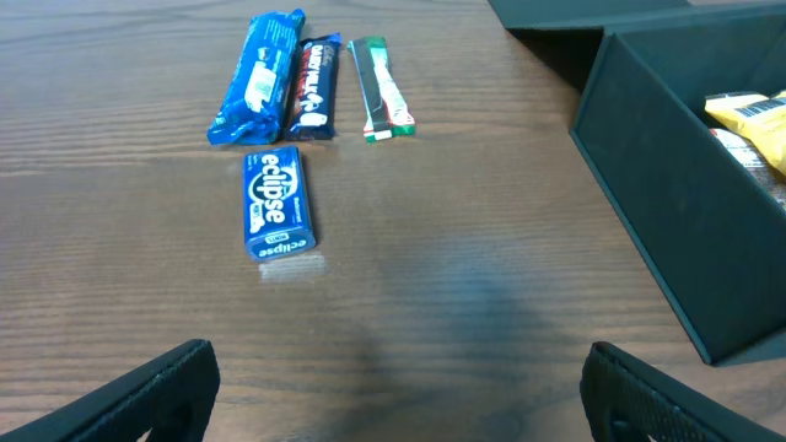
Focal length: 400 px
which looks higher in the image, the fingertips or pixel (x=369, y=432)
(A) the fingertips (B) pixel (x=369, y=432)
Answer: A
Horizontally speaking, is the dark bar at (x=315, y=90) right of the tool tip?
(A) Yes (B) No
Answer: B
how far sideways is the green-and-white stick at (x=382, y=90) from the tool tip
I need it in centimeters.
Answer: left by 1.1 cm
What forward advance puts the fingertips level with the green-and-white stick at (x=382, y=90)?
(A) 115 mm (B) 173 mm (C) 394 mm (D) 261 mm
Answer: D
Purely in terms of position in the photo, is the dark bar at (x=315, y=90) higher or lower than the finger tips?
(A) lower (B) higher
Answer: B
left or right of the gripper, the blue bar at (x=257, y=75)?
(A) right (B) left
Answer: B
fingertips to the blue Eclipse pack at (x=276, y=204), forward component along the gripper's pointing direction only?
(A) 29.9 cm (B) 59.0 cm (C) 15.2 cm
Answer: C
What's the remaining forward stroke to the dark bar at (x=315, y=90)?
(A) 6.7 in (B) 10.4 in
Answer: B
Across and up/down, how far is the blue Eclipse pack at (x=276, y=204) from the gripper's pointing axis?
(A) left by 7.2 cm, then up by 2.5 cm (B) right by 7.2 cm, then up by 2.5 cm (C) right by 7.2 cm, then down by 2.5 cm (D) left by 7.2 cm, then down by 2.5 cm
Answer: D
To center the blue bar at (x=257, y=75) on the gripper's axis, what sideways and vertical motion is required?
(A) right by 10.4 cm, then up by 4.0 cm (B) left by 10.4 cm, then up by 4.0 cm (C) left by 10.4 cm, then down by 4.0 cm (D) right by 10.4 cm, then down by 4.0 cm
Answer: B
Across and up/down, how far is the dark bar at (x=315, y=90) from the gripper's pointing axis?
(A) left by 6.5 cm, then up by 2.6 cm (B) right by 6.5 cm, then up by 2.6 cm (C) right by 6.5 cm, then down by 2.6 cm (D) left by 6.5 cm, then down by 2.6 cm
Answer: A
